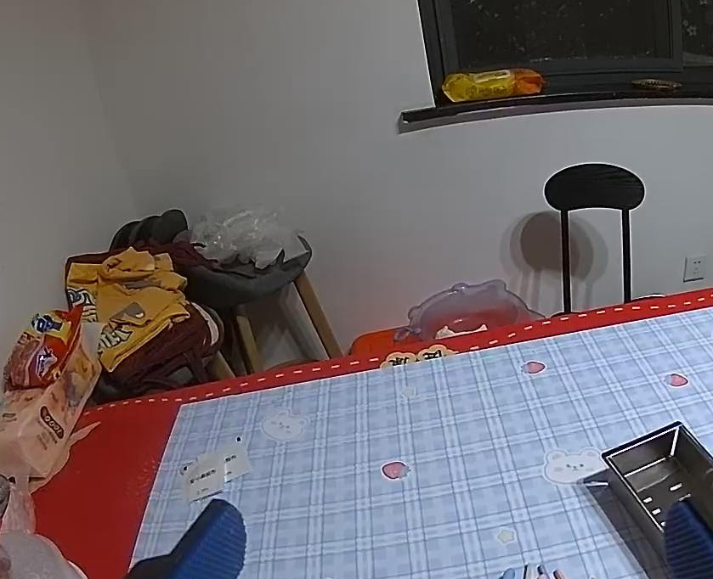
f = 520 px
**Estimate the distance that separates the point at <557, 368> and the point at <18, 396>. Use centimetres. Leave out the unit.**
82.9

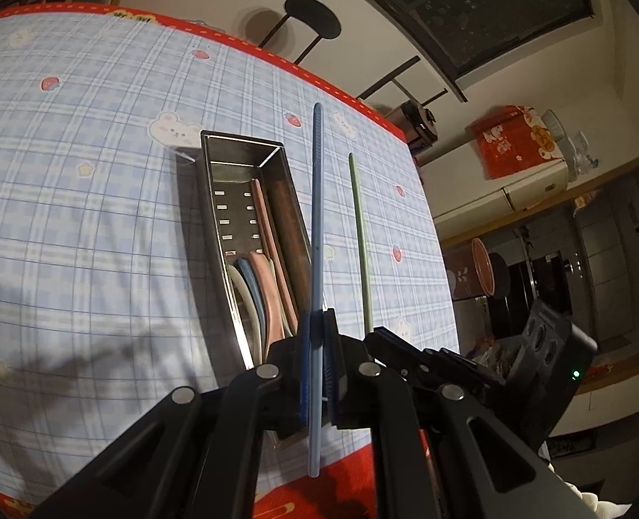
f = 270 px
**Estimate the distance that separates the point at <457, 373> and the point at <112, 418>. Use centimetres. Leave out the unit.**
27.4

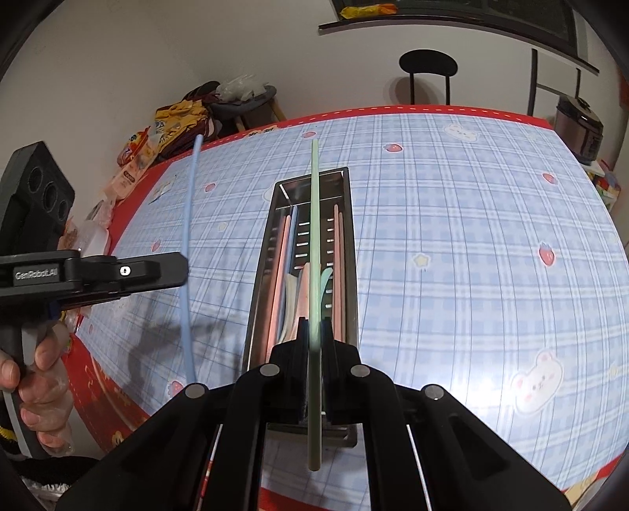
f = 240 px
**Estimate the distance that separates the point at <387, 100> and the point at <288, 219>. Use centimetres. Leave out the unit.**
110.3

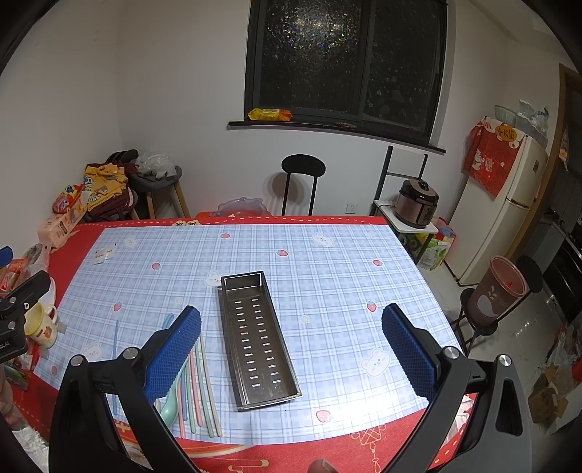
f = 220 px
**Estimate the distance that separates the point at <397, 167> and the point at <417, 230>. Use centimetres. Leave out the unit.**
49.2

